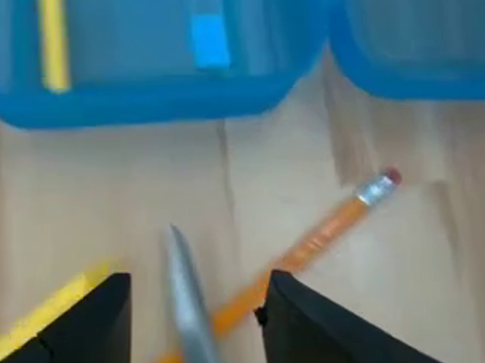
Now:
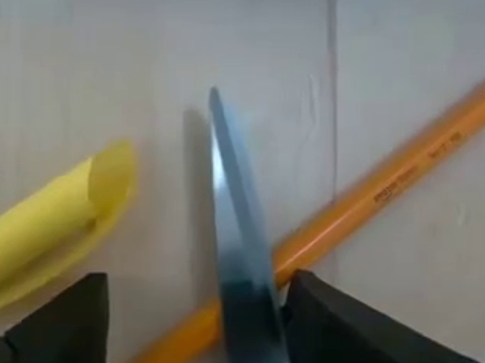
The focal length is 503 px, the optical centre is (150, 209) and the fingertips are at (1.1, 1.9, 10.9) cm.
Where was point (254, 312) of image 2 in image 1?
[202, 349]
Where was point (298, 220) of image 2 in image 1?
[225, 297]
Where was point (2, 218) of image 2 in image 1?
[46, 303]
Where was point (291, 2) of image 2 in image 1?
[201, 172]
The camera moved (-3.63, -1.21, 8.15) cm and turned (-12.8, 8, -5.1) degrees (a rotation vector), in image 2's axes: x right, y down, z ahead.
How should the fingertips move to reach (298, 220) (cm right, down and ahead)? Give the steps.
Match in image 1: (225, 297)
Lens distortion: small
Without the rotation = (225, 297) rotated by (12.8, -8, 5.1) degrees = (151, 186)
Disparity in x = 151 − 298 = -147 px
Pixels from centre = 151 − 150 = 1 px
Depth = (focal length × move right − pixels from centre × move ahead) ÷ disparity = (503 × (-3.63) − 1 × 8.15) ÷ (-147) = (-1825.89 − 8.15) ÷ (-147) = -1834.04 ÷ (-147) = 12.5 cm
Right of the camera = (x − centre x) × depth ÷ focal length = (298 − 150) × 12.5 ÷ 503 = 3.7 cm
Down from the camera = (y − centre y) × depth ÷ focal length = (220 − 209) × 12.5 ÷ 503 = 0.3 cm
From the fingertips = (right, down, depth) − fingertips = (3.7, 0.3, 12.5) − (1.1, 1.9, 10.9) = (2.6, -1.6, 1.6) cm
Is that point where the fingertips would close? no
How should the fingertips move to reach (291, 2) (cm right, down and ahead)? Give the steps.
Match in image 1: (201, 172)
Lens distortion: small
Without the rotation = (201, 172) rotated by (12.8, -8, 5.1) degrees = (139, 57)
Disparity in x = 139 − 291 = -152 px
Pixels from centre = 139 − 150 = -11 px
Depth = (focal length × move right − pixels from centre × move ahead) ÷ disparity = (503 × (-3.63) − (-11) × 8.15) ÷ (-152) = (-1825.89 − (-89.65)) ÷ (-152) = -1736.24 ÷ (-152) = 11.4 cm
Right of the camera = (x − centre x) × depth ÷ focal length = (291 − 150) × 11.4 ÷ 503 = 3.2 cm
Down from the camera = (y − centre y) × depth ÷ focal length = (2 − 209) × 11.4 ÷ 503 = -4.7 cm
From the fingertips = (right, down, depth) − fingertips = (3.2, -4.7, 11.4) − (1.1, 1.9, 10.9) = (2.1, -6.6, 0.5) cm
Is that point where the fingertips would close? no
